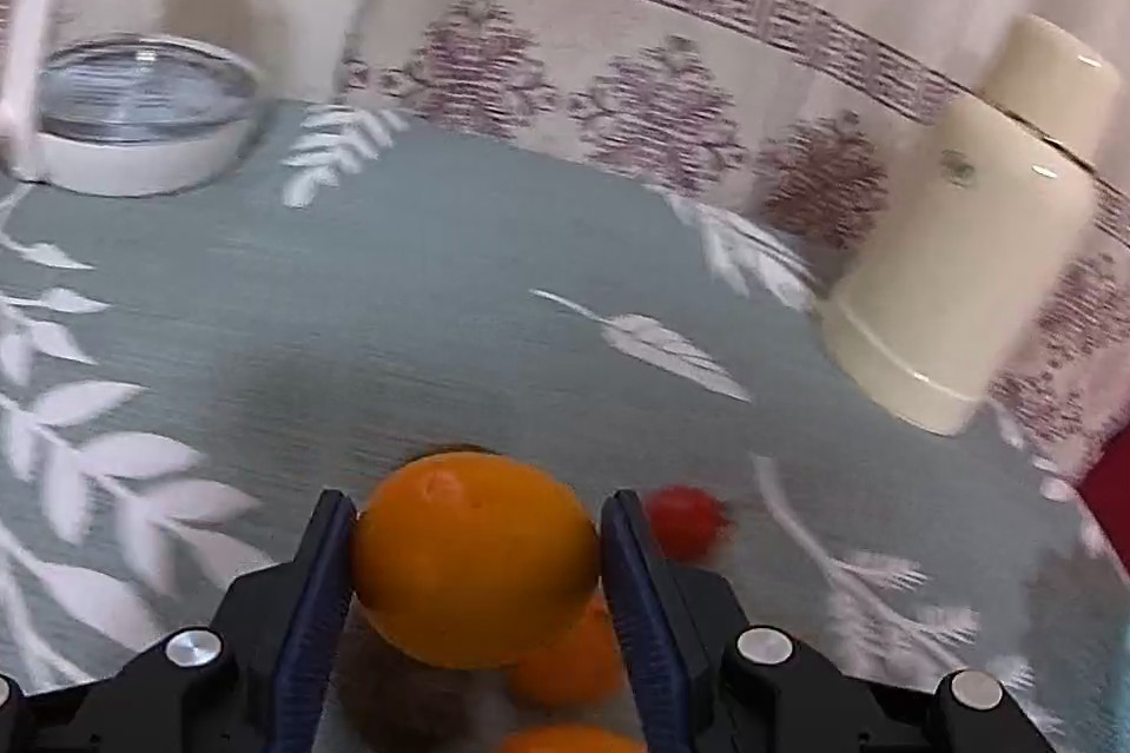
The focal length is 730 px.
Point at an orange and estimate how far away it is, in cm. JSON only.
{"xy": [470, 555], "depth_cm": 10.3}
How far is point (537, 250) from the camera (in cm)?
38.6
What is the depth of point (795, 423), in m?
0.326
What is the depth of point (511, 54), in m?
0.519
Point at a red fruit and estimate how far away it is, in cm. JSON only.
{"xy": [687, 517], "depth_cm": 22.9}
